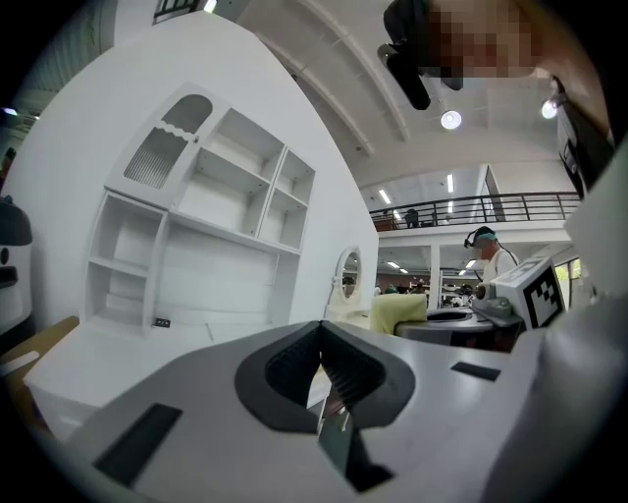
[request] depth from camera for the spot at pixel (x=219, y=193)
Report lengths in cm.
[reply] 75
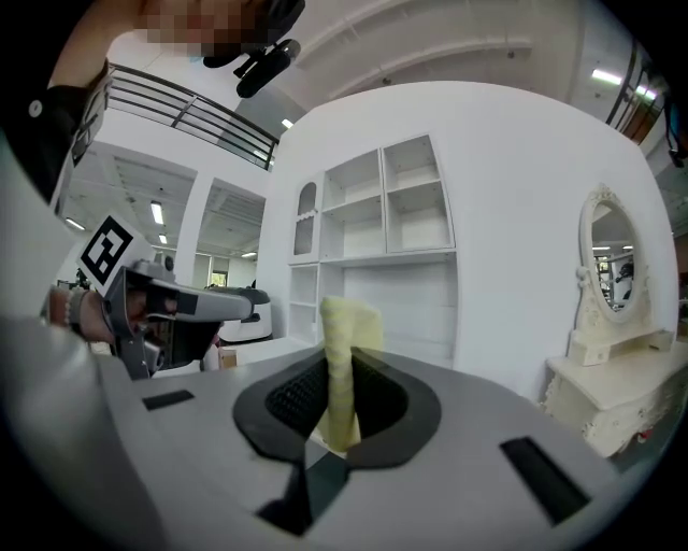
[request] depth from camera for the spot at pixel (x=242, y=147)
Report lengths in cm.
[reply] 191
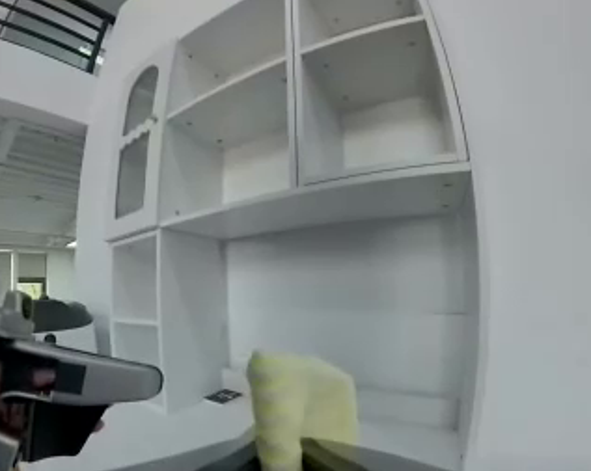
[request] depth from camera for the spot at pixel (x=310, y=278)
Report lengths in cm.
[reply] 76
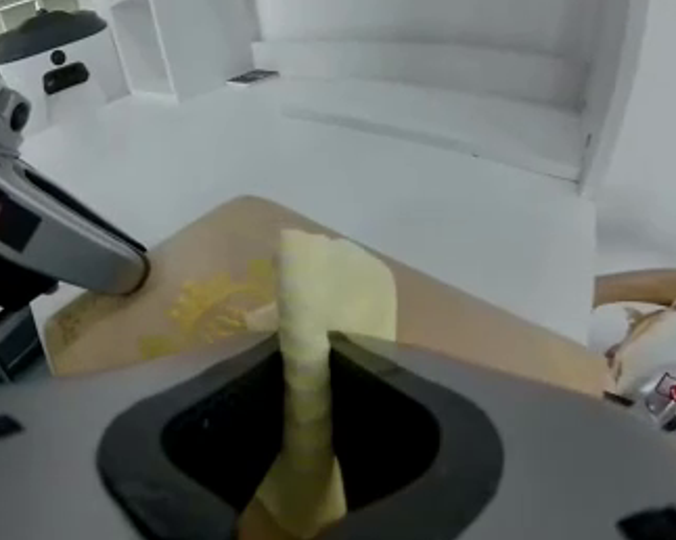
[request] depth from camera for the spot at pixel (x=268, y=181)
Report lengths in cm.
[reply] 30
